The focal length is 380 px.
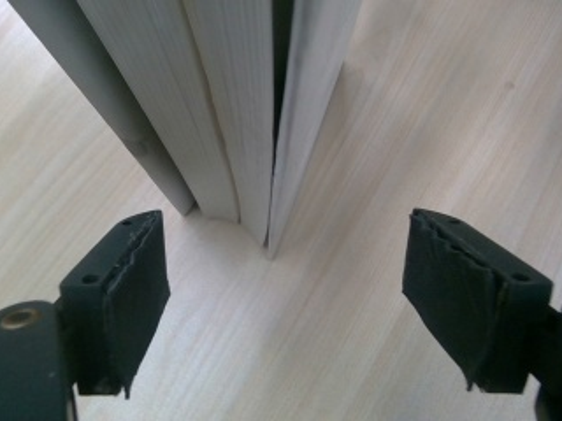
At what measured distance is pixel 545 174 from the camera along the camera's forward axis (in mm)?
237

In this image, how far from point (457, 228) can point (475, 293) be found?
0.019 m

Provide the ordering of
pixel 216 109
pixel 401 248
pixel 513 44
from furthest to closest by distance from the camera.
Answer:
pixel 513 44 → pixel 401 248 → pixel 216 109

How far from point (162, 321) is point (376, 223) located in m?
0.135

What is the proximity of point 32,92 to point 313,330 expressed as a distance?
0.247 meters

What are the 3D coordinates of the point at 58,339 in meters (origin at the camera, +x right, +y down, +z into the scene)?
(-0.036, 0.021, 0.059)

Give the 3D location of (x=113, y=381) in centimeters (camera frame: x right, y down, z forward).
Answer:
(-3.2, 3.3, 7.0)

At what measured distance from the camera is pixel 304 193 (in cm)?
23.3

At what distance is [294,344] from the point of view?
20.6cm

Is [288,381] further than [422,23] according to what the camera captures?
No

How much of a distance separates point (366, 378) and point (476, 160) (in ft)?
0.472

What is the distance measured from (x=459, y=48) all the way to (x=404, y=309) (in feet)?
0.587

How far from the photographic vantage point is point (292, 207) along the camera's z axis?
0.744ft

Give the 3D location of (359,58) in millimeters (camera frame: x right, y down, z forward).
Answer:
(52, -103, 262)

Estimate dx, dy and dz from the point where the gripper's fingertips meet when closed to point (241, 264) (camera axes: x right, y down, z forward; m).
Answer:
(-0.023, 0.023, 0.106)

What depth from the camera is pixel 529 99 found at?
0.253 meters

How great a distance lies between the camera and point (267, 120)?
4.31 inches

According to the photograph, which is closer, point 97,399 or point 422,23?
point 97,399

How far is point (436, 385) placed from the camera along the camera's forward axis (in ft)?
0.659

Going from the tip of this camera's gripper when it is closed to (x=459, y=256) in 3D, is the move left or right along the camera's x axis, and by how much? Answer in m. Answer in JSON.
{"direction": "right", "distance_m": 0.037}

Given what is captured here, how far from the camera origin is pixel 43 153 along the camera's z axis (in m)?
0.239

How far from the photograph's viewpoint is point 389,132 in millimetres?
245

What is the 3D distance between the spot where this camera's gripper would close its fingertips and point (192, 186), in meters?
0.089

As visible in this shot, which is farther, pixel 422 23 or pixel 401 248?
pixel 422 23

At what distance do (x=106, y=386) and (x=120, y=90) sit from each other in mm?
89

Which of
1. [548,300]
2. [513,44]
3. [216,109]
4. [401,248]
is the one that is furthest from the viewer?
[513,44]

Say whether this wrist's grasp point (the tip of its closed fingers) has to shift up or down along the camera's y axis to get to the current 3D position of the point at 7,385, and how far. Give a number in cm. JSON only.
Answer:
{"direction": "down", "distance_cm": 1.6}
